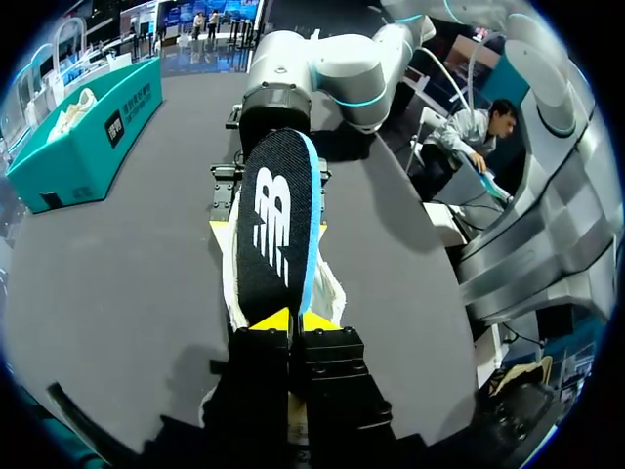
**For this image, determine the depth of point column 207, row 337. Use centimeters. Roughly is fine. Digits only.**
18

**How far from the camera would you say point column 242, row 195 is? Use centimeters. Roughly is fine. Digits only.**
15

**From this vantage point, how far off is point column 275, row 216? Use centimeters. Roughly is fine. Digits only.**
12

